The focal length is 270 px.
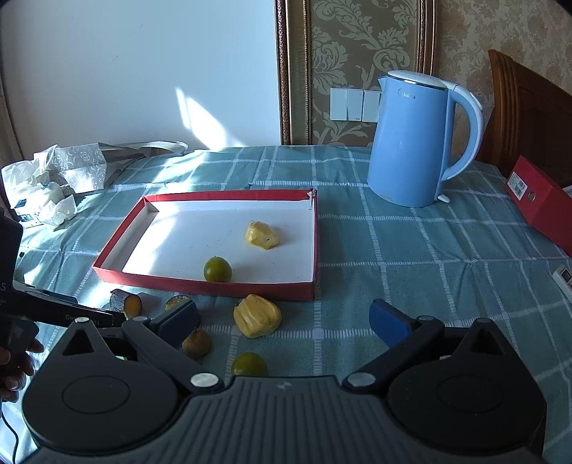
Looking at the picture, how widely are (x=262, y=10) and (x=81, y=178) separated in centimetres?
64.0

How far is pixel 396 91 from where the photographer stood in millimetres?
353

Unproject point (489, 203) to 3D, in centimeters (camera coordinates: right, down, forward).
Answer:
(44.7, -7.6, 45.0)

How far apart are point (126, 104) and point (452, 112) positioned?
0.91 meters

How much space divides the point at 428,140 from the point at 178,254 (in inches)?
17.03

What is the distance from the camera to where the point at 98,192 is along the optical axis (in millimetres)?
543

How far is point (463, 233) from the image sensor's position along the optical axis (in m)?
0.39

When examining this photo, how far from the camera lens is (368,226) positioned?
0.41m

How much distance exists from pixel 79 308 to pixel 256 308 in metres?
0.18

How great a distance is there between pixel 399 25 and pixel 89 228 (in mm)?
854

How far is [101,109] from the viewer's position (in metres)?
0.70

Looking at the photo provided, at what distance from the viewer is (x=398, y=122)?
384 mm

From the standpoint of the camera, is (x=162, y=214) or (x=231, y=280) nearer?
(x=231, y=280)

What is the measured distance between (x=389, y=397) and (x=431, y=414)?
0.01 meters

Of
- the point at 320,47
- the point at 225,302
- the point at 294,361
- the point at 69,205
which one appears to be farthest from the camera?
the point at 320,47

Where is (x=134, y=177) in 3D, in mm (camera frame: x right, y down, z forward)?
(-366, -149, 573)

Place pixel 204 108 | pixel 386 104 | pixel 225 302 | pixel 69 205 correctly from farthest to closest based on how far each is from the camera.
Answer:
pixel 204 108 → pixel 69 205 → pixel 386 104 → pixel 225 302

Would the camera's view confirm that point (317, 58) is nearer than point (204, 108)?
Yes

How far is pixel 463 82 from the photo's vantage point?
566mm

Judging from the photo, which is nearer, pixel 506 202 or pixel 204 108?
pixel 506 202

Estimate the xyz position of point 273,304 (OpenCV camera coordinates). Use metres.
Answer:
(-0.011, 0.072, 0.283)

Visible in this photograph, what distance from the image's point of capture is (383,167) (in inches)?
17.50

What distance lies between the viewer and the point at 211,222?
1.387ft
